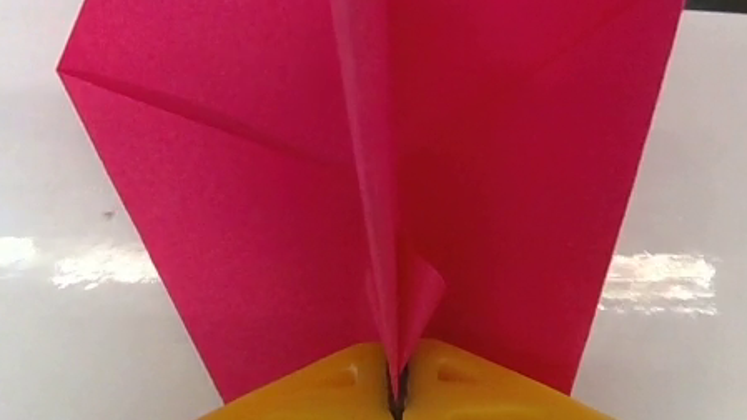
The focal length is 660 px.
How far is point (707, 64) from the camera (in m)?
0.118
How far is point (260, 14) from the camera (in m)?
0.110
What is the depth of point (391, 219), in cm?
10.7
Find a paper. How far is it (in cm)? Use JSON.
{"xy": [368, 54], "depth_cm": 10.9}
